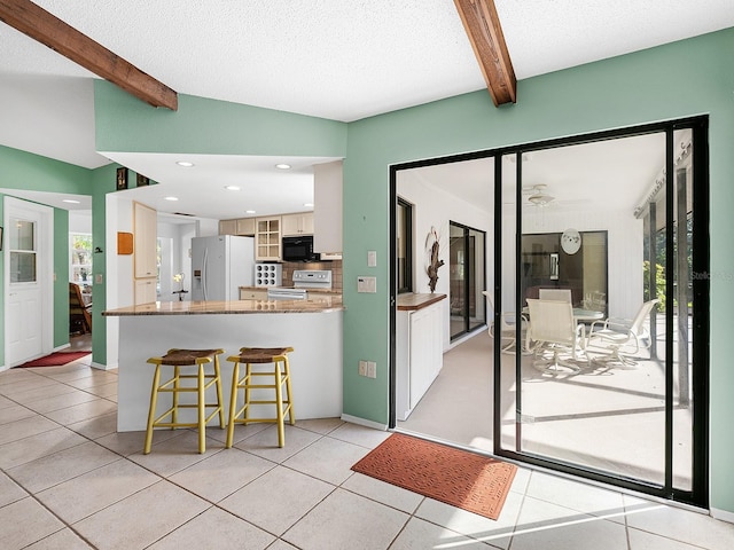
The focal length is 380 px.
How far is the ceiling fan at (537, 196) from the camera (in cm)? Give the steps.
Edges: (524, 195), (553, 195)
Real size ~ 18.0 cm
Size in pixels = 553 - 524 = 29 px
Depth = focal length * real size / size in pixels = 380 * 18.0 / 29 = 235.9 cm
